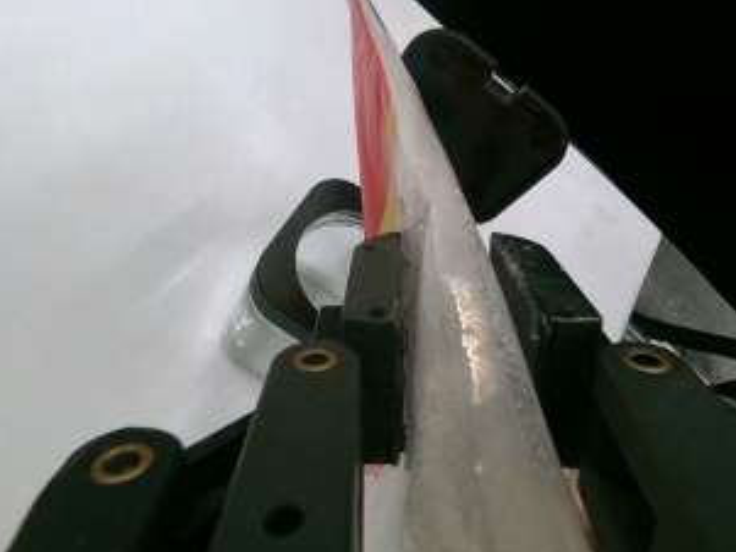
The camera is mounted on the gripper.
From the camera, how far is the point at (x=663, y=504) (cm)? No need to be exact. The point at (x=663, y=504) sits about 6cm away.
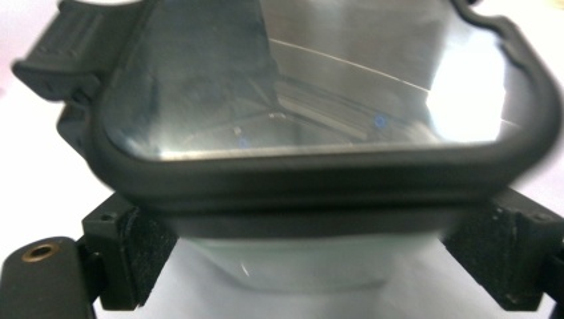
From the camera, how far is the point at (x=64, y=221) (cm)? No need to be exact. The point at (x=64, y=221) sits about 13cm away.
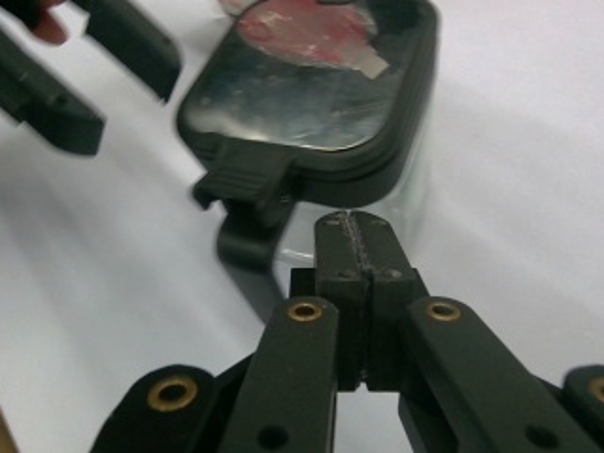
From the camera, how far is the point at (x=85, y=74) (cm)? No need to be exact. The point at (x=85, y=74) sits about 32cm away.
